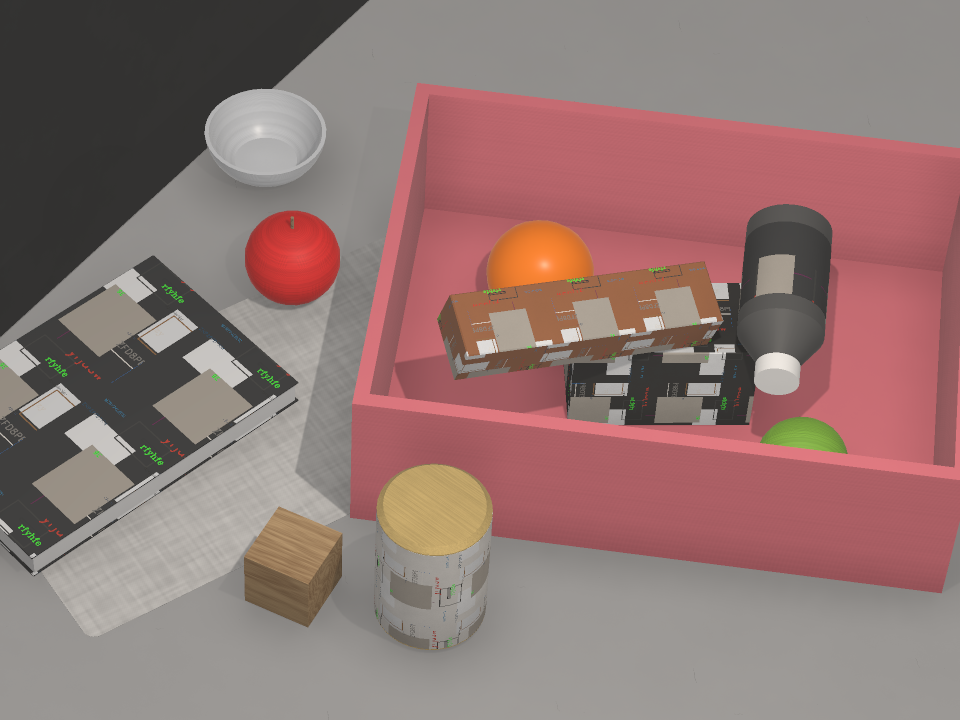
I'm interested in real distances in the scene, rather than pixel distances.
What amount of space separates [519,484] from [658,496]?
92 mm

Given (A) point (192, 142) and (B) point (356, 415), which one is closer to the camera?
(B) point (356, 415)

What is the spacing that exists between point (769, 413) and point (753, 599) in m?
0.161

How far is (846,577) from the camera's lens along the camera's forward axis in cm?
216.5

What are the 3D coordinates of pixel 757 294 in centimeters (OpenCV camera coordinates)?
(18.5, -4.4, 215.9)

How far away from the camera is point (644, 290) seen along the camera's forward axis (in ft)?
7.078

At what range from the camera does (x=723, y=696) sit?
2.103m

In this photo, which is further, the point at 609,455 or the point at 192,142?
the point at 192,142

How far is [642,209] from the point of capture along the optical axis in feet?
7.689

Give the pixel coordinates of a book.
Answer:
[121,408]

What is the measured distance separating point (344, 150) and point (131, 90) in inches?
19.23

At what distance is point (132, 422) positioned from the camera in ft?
7.238

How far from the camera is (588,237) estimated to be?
92.91 inches

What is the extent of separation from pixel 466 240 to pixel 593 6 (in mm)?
274

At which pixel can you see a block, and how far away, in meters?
[293, 566], 2.098 meters

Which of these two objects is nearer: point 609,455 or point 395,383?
point 609,455

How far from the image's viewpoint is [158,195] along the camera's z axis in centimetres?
237.4

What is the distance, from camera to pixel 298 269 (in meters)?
2.264

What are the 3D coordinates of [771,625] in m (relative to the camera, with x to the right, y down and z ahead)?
(0.193, 0.176, 2.142)
